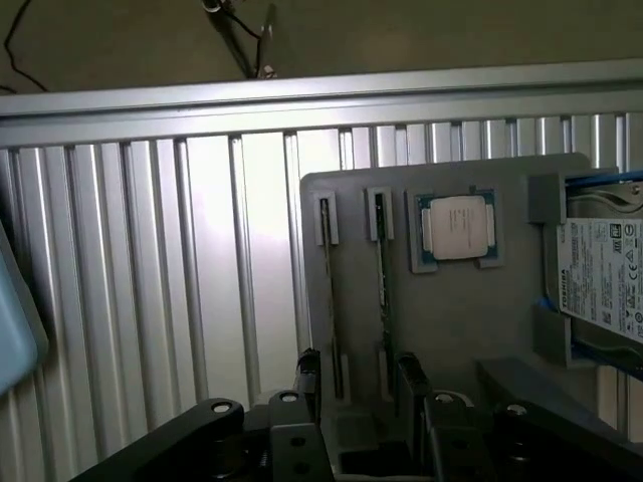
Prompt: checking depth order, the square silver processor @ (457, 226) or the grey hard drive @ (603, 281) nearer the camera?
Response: I'd say the grey hard drive.

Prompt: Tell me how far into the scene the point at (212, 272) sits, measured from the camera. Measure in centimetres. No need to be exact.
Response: Roughly 29cm.

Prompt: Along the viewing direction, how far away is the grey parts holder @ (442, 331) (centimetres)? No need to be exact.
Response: About 28cm from the camera.

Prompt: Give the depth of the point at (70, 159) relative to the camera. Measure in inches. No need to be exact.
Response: It's roughly 11in from the lens.

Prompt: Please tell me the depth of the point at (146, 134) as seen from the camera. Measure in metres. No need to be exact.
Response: Somewhere near 0.28m.

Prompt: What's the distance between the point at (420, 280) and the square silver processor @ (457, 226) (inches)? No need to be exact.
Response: 2in or so.

